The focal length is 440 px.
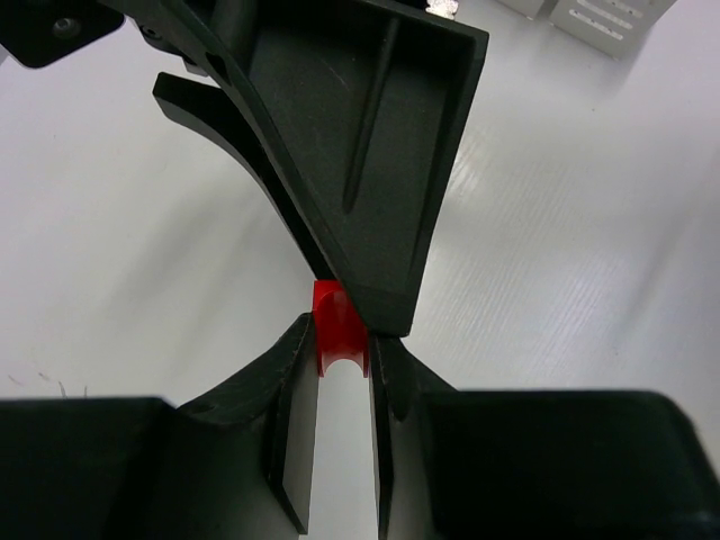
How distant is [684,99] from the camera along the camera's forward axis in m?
0.382

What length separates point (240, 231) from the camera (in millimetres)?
359

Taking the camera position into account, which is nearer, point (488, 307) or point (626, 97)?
point (488, 307)

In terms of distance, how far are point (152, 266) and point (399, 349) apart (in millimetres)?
303

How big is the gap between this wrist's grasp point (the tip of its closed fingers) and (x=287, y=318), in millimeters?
208

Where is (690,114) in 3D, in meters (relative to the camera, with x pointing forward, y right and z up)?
(0.380, 0.284, 0.136)

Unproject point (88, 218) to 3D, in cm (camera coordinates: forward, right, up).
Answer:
(35.9, -22.7, 4.3)

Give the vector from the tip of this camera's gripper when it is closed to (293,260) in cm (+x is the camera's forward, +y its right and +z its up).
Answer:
(20.6, -5.1, 2.7)

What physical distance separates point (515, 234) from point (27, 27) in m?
0.324

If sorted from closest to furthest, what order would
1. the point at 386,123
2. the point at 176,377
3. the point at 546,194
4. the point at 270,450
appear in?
the point at 270,450 < the point at 386,123 < the point at 176,377 < the point at 546,194

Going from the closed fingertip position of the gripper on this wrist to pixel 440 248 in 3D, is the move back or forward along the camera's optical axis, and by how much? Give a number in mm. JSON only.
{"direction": "forward", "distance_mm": 209}

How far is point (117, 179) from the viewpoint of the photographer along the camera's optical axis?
0.364 metres

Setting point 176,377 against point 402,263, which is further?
point 176,377

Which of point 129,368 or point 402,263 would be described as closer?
point 402,263

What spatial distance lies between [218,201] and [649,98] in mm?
382

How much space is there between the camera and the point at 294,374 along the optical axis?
9.5cm

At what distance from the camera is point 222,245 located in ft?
1.171

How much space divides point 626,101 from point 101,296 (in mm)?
470

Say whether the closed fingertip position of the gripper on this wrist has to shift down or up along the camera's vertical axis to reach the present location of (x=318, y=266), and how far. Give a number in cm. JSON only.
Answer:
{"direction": "up", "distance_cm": 2.0}

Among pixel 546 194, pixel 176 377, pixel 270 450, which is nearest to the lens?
pixel 270 450

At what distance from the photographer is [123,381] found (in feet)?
1.115

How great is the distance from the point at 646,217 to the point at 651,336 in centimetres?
9.8

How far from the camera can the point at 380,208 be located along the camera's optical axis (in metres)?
0.117

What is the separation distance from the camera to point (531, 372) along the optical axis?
344mm

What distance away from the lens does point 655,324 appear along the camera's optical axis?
13.83 inches

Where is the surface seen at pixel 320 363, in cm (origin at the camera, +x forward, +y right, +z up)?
(13.6, -1.4, -2.9)

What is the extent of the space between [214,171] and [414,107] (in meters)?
0.287
